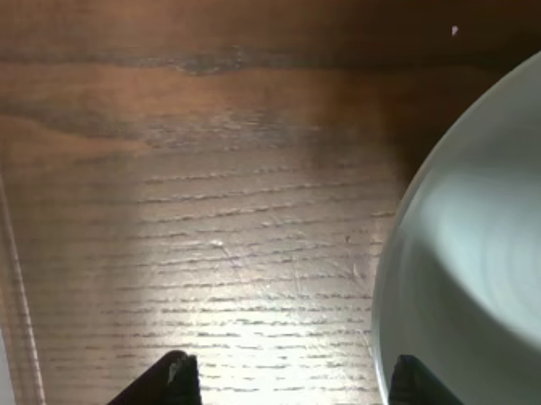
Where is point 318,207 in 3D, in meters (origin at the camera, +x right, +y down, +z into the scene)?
(0.014, 0.001, 0.147)

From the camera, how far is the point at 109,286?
16.3cm

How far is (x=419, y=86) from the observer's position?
13.6 cm

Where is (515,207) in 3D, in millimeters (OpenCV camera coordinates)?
(65, 1, 137)

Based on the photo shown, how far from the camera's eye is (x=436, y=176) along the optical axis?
0.14 meters

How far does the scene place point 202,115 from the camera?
147 millimetres

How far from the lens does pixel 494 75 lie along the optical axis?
0.13 meters

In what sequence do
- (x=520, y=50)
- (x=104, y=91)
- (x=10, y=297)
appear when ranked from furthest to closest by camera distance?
(x=10, y=297) → (x=104, y=91) → (x=520, y=50)

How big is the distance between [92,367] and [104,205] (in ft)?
0.18

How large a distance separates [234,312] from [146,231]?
0.04 meters

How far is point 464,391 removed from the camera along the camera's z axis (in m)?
0.15

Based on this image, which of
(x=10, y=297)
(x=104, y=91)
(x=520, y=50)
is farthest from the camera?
(x=10, y=297)

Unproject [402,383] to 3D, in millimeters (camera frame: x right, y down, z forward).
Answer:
(23, 31, 89)

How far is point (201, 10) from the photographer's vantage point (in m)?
0.14

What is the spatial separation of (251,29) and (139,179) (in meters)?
0.05

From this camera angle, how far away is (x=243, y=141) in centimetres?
14.6

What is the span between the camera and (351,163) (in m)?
0.14

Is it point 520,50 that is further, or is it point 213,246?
point 213,246

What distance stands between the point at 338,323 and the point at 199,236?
0.05 metres

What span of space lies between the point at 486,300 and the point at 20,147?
0.466ft

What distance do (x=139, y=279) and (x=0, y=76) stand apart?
72 mm

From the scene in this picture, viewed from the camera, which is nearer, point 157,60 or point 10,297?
point 157,60
